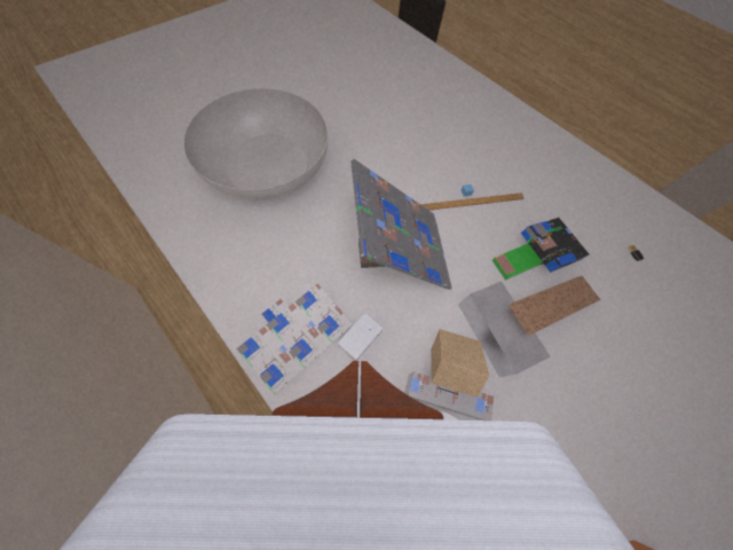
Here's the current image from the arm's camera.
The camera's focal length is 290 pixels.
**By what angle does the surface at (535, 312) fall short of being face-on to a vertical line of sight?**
17 degrees

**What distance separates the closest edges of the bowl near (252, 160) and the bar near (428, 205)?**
7.3 in

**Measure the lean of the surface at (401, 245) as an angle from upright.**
47 degrees

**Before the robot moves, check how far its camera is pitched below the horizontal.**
66 degrees

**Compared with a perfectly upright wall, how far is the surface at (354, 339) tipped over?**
90 degrees

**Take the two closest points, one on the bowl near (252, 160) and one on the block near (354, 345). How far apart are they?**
10.1 in

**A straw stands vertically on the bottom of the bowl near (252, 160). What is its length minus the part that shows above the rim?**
2.8 in

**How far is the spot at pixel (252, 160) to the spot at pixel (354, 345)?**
17.3 in

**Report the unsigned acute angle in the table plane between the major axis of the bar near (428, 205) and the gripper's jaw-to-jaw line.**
11 degrees

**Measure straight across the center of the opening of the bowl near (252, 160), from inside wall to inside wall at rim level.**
10.1 in

